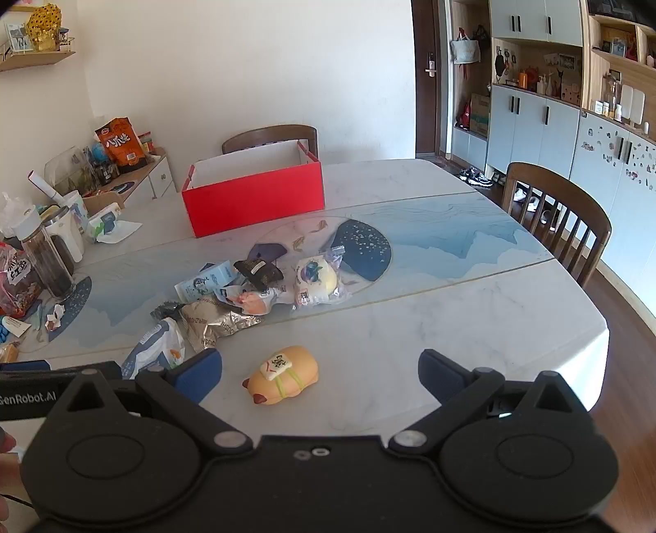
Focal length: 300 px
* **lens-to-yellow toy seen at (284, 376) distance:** 28.3 centimeters.
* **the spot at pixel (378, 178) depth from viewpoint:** 75.4 centimeters.
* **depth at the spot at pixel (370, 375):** 32.2 centimeters.
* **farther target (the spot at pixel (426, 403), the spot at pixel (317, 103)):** The spot at pixel (317, 103).
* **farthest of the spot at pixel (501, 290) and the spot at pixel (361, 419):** The spot at pixel (501, 290).
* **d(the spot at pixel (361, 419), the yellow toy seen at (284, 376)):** 8.9 centimeters.
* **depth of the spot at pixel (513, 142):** 201.4 centimeters.
